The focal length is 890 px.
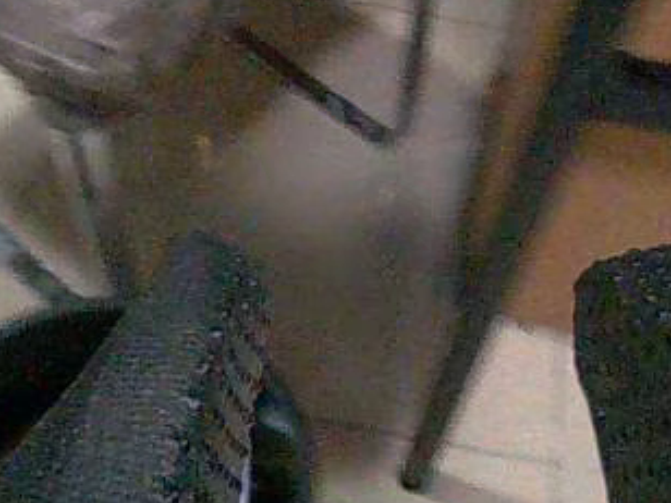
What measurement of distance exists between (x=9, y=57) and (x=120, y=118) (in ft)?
0.222

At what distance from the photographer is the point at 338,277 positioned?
2.794ft

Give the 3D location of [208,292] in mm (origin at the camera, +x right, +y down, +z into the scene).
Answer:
(-12, 4, 81)

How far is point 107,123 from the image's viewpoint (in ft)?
1.632

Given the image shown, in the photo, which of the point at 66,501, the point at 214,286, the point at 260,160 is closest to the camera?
the point at 66,501

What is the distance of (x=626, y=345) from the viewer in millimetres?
85

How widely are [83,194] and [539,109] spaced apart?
0.302 m

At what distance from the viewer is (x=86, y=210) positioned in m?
0.573

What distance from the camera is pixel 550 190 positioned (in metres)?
0.421

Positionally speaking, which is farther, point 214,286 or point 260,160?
point 260,160

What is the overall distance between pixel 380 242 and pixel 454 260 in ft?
0.245

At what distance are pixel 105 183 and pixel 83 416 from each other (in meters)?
0.521

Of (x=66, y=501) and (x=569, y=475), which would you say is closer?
(x=66, y=501)

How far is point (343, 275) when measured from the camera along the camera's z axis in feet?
2.798

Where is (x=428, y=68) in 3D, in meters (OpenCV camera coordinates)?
(0.104, -0.206, 0.985)

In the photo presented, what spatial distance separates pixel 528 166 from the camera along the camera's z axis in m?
0.412

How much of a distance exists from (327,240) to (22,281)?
288 millimetres

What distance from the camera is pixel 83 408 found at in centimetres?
6.5

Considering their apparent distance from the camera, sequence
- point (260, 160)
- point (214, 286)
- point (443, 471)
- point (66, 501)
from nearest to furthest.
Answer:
1. point (66, 501)
2. point (214, 286)
3. point (443, 471)
4. point (260, 160)

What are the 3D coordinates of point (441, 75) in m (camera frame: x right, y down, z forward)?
(0.119, -0.198, 0.981)

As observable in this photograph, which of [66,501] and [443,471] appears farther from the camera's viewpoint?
[443,471]

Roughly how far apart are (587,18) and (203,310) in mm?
298

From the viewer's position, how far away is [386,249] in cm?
86.7
